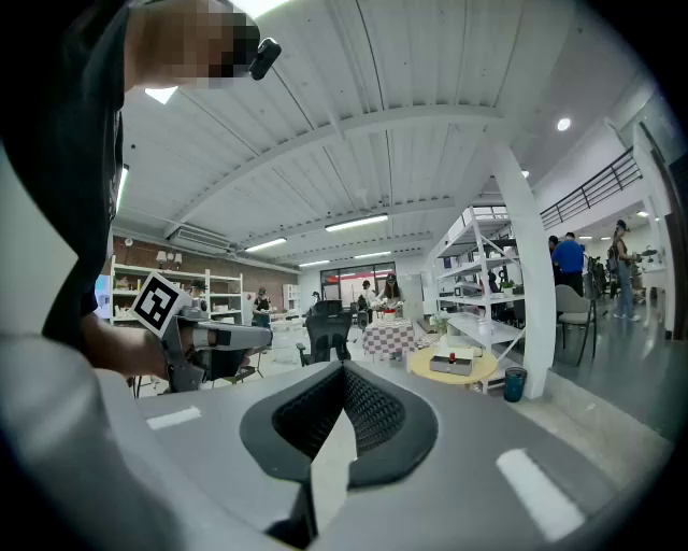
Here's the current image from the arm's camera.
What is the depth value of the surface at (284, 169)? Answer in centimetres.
184.7 cm

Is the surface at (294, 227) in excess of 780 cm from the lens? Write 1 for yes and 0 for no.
0

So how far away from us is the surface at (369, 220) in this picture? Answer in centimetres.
277.4 cm

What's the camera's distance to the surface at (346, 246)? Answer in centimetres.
507.1 cm

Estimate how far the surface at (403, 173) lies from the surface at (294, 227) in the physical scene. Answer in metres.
2.557 m

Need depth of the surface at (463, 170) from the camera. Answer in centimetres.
187.1 cm

